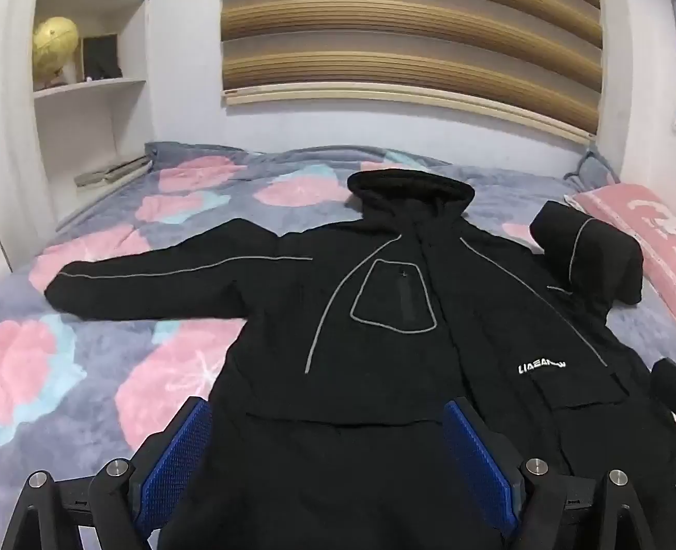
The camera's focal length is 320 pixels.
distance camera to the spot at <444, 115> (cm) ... 91
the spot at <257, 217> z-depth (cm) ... 65
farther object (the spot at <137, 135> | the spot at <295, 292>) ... spot at <137, 135>
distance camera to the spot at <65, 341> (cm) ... 32
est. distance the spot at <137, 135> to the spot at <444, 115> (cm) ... 106
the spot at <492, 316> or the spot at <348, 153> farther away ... spot at <348, 153>
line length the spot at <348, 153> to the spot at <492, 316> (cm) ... 75
